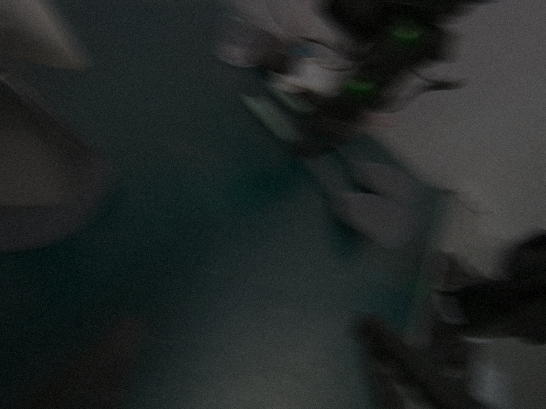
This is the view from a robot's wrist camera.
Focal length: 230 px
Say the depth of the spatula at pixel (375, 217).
13.6 inches
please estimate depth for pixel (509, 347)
15.0 inches
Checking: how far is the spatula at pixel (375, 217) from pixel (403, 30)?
8.3 inches
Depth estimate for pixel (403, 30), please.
9.1 inches
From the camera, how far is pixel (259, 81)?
17.5 inches
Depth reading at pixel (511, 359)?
14.6 inches
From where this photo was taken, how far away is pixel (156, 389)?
7.0 inches
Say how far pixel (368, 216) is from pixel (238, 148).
8.3 inches
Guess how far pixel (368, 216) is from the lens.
13.7 inches
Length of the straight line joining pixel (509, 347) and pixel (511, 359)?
0.6 inches
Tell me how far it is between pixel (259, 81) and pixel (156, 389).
18.0 inches
